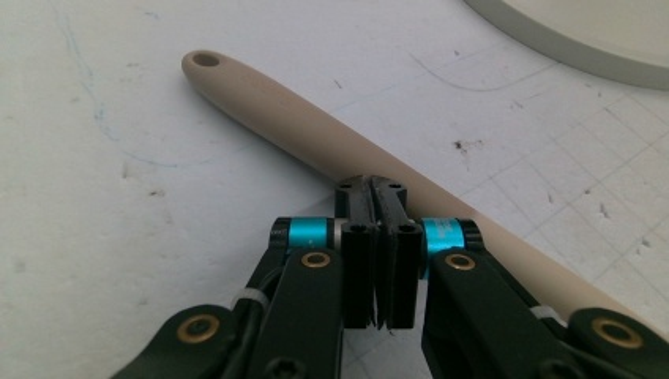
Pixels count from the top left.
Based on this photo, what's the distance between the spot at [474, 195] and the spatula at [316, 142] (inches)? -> ~2.6 in
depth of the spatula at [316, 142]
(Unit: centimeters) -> ~10.6 cm
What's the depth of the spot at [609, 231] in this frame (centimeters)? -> ~12.7 cm
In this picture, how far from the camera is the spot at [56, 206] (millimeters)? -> ~113 mm
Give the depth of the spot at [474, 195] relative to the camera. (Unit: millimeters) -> ~130 mm
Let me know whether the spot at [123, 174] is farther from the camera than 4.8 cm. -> yes
